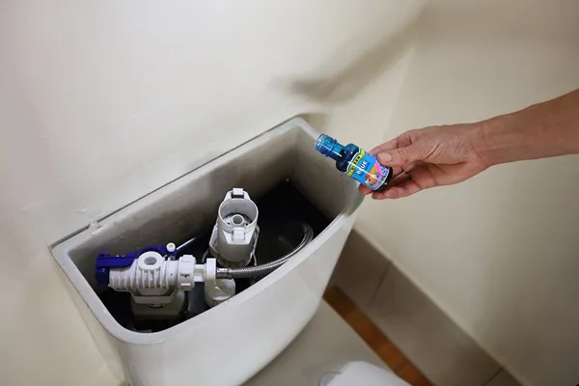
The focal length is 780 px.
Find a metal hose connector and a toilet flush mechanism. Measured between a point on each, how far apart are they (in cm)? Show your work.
Metal hose connector: at (267, 265), depth: about 99.6 cm
Toilet flush mechanism: at (183, 271), depth: about 94.9 cm
Difference across the image: about 10.1 cm
Depth difference = 99.6 - 94.9 = 4.7 cm
Straight-line distance = sqrt(difference across the image^2 + depth difference^2) = sqrt(10.1^2 + 4.7^2) = 11.1 cm
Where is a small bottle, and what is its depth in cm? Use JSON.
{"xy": [355, 162], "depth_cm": 99.6}
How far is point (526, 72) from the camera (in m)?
1.130
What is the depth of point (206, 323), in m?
0.908
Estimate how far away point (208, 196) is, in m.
1.099
